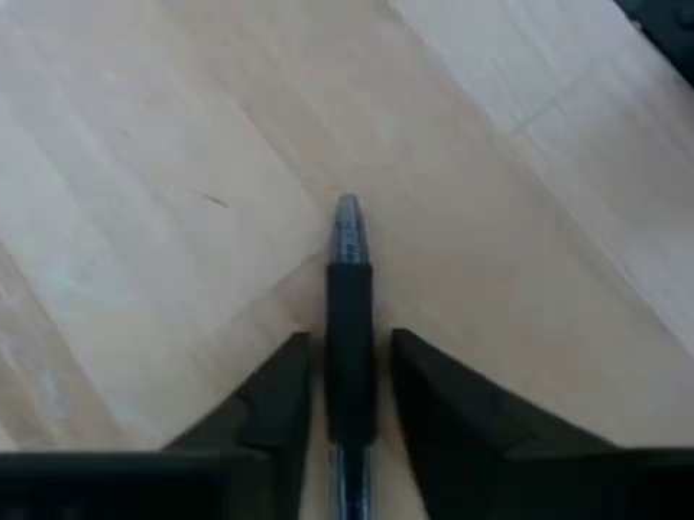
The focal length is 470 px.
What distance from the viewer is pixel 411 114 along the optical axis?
0.106m

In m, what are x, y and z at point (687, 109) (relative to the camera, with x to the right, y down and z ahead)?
(0.074, -0.033, 0.109)

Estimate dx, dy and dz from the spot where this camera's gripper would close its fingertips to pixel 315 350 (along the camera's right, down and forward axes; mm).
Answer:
(-7, 0, -8)

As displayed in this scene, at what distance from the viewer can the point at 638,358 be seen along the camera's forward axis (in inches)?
4.21

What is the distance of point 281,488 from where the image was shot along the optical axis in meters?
0.061

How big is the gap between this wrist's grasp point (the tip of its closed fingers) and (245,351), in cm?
2.4

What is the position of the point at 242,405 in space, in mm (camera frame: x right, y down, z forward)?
(-16, 22, 69)

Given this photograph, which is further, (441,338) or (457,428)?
(441,338)

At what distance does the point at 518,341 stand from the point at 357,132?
58 millimetres

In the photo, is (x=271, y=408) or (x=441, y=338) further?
(x=441, y=338)

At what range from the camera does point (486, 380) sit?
81 millimetres

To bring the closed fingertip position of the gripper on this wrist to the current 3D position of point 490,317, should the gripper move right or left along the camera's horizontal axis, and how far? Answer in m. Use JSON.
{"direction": "right", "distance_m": 0.031}

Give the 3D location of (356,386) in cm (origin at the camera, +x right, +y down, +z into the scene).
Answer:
(0.2, 2.5, 9.3)

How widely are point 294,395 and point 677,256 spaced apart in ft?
0.295

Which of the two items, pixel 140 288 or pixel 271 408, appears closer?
pixel 271 408

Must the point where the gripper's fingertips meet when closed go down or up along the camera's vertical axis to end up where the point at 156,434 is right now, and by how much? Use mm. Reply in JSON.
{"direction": "down", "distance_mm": 18}

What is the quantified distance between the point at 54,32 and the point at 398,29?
79 mm

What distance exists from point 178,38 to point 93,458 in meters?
0.097

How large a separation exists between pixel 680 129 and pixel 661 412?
0.062m

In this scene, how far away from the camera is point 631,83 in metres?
0.108

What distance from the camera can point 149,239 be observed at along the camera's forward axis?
10.1cm

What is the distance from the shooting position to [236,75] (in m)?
0.103

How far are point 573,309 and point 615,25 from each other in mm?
64

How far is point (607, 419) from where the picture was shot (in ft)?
0.348

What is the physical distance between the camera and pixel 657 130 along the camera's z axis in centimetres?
10.8
